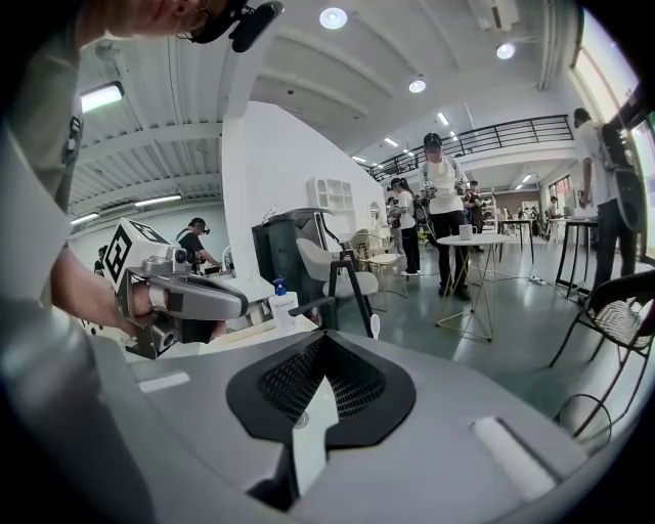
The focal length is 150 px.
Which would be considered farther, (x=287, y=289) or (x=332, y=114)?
(x=332, y=114)

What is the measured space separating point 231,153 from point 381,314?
7.317ft

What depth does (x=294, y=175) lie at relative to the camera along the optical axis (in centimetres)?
255.0

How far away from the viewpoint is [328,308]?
12.08 inches

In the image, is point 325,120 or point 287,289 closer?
point 287,289

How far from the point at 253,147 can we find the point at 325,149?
1565 millimetres

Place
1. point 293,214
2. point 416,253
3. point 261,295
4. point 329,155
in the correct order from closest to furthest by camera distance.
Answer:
point 261,295, point 293,214, point 416,253, point 329,155

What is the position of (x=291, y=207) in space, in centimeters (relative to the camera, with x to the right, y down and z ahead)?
(-62.9, -85.1, 252.5)

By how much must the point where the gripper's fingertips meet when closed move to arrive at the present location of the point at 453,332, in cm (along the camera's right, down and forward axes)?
(91.2, 48.7, 76.5)

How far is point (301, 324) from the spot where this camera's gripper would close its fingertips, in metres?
0.434

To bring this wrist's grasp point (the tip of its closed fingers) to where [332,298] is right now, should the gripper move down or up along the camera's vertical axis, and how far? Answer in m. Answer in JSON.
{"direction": "down", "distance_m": 0.036}

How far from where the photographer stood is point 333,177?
3037 millimetres

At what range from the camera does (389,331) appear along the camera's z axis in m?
1.079

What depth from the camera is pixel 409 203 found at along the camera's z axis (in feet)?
6.541

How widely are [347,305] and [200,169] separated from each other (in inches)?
146.60

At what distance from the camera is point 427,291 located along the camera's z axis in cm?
158.3

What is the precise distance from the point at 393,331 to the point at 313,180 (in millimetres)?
2618

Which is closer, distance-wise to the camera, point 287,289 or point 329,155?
point 287,289

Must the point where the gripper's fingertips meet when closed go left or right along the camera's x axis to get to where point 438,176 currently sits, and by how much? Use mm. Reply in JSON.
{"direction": "right", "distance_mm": 1094}

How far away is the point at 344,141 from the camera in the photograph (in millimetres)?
5756

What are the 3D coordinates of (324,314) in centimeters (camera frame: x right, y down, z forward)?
(-0.7, 11.8, 30.7)

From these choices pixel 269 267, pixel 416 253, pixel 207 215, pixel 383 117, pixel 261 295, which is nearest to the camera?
pixel 261 295

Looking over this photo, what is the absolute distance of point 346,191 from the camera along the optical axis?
3.058m

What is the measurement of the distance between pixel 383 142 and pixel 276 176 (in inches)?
243.88

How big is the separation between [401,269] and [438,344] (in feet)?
5.841

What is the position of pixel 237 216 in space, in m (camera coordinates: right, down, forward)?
(-0.917, -0.415, 1.421)

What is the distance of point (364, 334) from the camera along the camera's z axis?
112.7cm
